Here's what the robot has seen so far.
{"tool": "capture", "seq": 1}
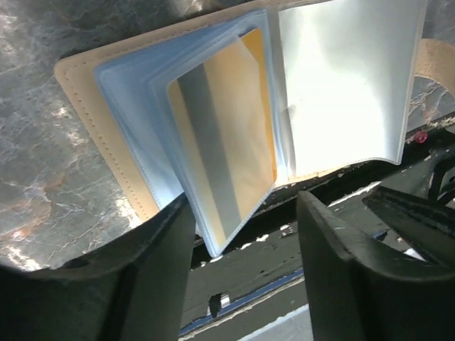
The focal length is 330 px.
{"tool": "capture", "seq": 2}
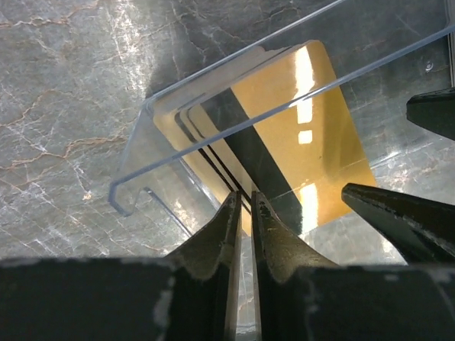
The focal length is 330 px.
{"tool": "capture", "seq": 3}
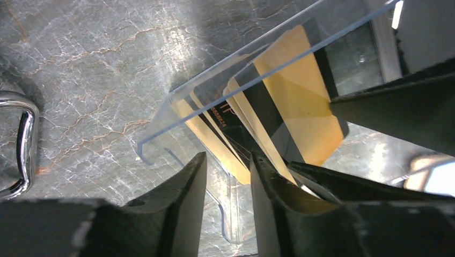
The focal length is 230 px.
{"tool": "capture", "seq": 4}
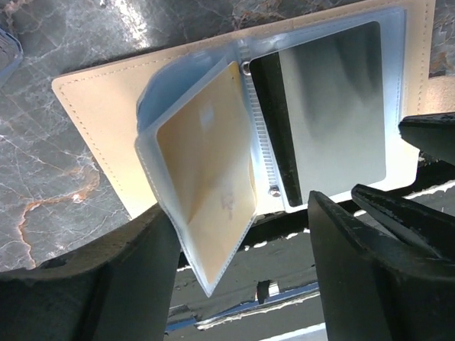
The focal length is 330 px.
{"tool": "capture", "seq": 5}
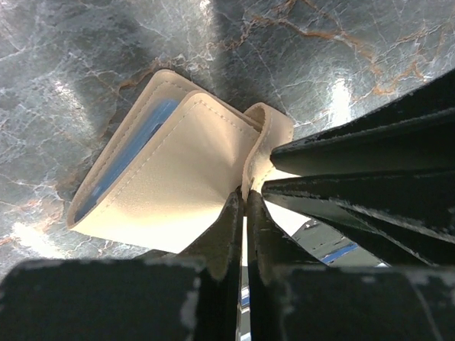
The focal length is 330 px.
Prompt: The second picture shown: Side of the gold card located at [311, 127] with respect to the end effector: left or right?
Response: Hmm, right.

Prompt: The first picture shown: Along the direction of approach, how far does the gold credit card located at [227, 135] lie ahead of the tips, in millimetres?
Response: 12 mm forward.

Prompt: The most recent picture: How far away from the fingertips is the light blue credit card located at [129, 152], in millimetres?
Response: Close to 55 mm.

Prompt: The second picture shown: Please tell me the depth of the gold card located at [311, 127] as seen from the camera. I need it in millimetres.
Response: Roughly 132 mm from the viewpoint.

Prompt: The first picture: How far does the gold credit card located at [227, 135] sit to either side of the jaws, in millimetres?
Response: Something like 7 mm to the left.

